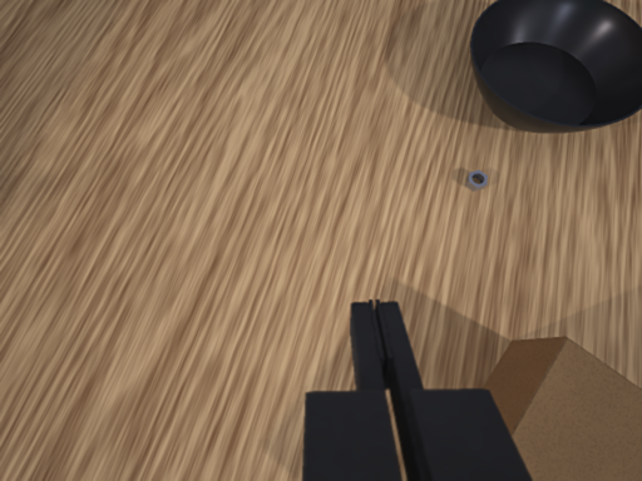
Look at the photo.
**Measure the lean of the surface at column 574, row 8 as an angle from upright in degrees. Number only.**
26

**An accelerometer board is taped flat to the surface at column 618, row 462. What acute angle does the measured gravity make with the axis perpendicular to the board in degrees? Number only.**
0

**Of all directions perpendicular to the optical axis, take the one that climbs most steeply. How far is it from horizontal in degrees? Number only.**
19

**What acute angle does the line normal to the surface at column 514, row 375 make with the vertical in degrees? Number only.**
90

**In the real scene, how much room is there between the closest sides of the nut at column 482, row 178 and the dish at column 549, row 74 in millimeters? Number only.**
40

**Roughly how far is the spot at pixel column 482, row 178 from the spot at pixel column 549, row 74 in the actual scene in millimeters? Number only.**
111

